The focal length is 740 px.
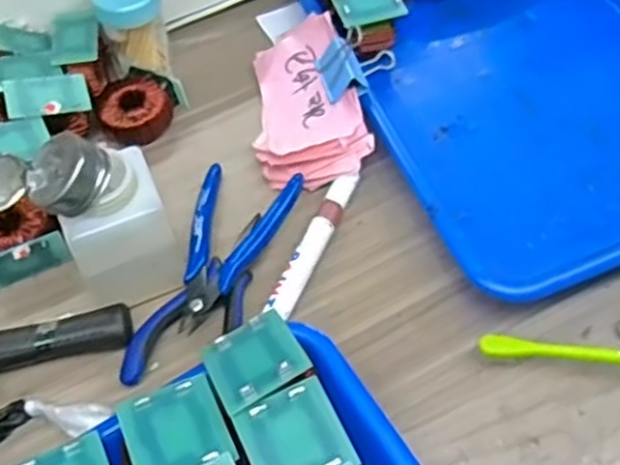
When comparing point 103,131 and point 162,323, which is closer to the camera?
point 162,323

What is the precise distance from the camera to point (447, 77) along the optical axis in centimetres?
53.5

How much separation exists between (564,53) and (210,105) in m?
0.269

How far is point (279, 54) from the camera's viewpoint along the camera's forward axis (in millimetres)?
530

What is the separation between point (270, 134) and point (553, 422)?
0.251m

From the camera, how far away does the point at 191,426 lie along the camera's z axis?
356 millimetres

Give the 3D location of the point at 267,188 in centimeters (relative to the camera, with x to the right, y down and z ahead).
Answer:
(-2.8, -3.0, 48.8)

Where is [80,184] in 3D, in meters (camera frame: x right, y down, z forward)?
(-0.113, -0.024, 0.363)

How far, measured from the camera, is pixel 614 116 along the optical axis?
512mm

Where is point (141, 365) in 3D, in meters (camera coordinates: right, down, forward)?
(-0.092, 0.072, 0.414)

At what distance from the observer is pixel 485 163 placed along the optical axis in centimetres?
48.9

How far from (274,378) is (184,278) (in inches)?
4.15

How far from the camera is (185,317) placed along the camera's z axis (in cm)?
42.2

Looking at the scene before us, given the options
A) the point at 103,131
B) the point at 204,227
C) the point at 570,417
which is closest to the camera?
the point at 570,417

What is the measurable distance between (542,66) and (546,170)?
0.099 metres

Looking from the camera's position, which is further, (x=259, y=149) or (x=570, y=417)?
(x=259, y=149)

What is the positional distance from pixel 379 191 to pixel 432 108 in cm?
8.3

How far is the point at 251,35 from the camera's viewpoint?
0.572m

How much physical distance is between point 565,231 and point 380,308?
12.5cm

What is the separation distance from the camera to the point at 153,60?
0.540 m

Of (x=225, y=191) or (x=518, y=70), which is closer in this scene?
(x=225, y=191)

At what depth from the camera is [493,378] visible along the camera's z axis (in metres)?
0.412

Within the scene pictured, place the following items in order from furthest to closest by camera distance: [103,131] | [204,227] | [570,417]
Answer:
[103,131] → [204,227] → [570,417]
